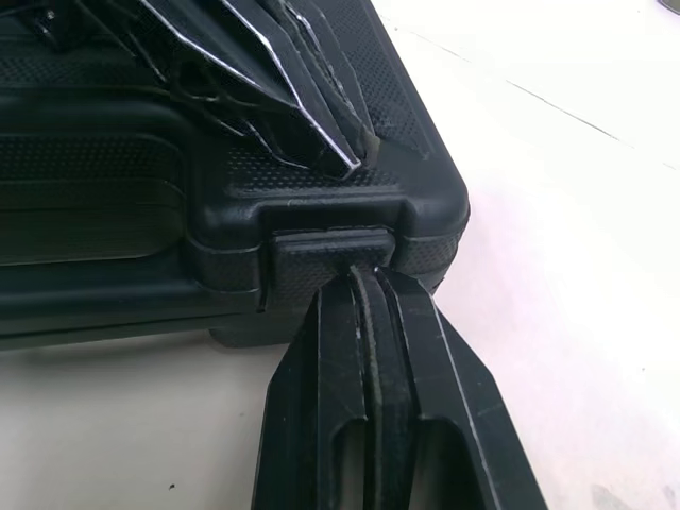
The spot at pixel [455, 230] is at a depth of 9.8 centimeters.
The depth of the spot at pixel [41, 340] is 9.3 centimeters.
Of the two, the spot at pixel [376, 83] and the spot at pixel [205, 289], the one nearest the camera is the spot at pixel [205, 289].
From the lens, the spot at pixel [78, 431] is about 10.6 centimeters away.
